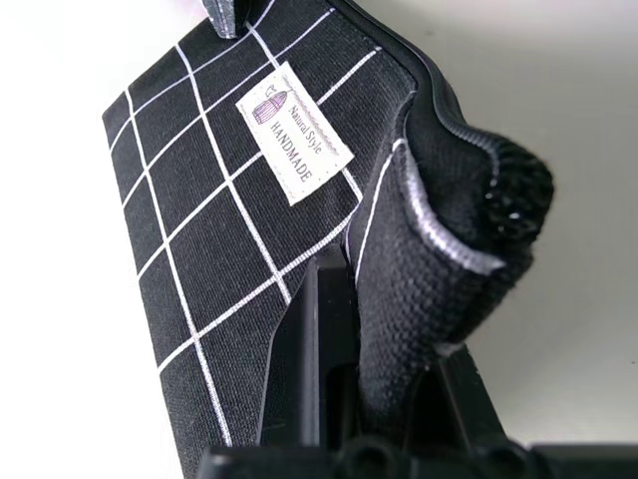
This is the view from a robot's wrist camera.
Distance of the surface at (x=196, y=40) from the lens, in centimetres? 16.1
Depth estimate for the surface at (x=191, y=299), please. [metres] 0.114
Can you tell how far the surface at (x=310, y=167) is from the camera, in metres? 0.116
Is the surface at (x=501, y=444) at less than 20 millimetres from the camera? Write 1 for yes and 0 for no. 0
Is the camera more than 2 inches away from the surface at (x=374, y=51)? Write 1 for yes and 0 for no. 1
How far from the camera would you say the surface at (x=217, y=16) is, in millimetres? 155
